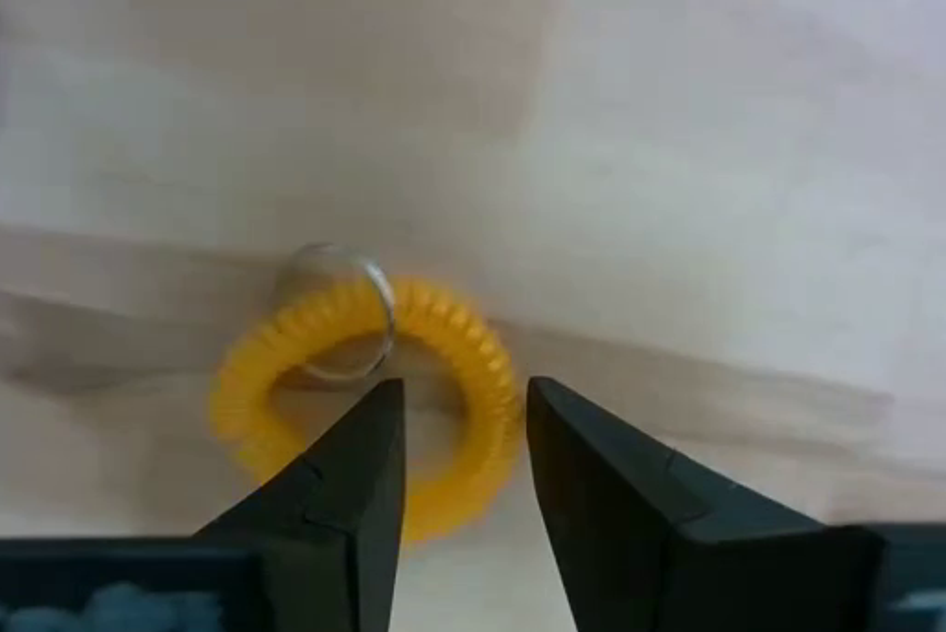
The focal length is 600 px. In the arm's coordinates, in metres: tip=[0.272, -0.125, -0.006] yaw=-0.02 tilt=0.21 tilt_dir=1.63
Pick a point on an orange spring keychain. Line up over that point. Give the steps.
Orange spring keychain: at (317, 336)
Spot straight below the gripper: (477, 405)
Offset right in the image ≈ -0.028 m
Offset up in the image ≈ 0.012 m
Image right, in the arm's axes = (cos(yaw), sin(yaw)) = (cos(-0.02), sin(-0.02)) = (1.000, -0.020)
Image up, in the arm's axes = (-sin(yaw), cos(yaw)) = (0.020, 1.000)
Move = offset right · image right + offset up · image up = -0.028 · (1.000, -0.020) + 0.012 · (0.020, 1.000) = (-0.028, 0.013) m
New position = tip + move = (0.272, -0.125) + (-0.028, 0.013) = (0.244, -0.112) m
Distance to move = √((-0.028)² + 0.013²) = 0.031 m
Already lined up (within 0.02 m)? 0.031 ≥ 0.02, so no
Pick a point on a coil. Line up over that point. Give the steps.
Coil: at (459, 481)
Spot straight below the gripper: (477, 405)
Offset right in the image ≈ -0.003 m
Offset up in the image ≈ -0.015 m
Image right, in the arm's axes = (cos(yaw), sin(yaw)) = (cos(-0.02), sin(-0.02)) = (1.000, -0.020)
Image up, in the arm's axes = (-sin(yaw), cos(yaw)) = (0.020, 1.000)
Move = offset right · image right + offset up · image up = -0.003 · (1.000, -0.020) + (-0.015) · (0.020, 1.000) = (-0.003, -0.015) m
New position = tip + move = (0.272, -0.125) + (-0.003, -0.015) = (0.269, -0.140) m
Distance to move = √((-0.003)² + (-0.015)²) = 0.015 m
Already lined up (within 0.02 m)? 0.015 < 0.02, so yes
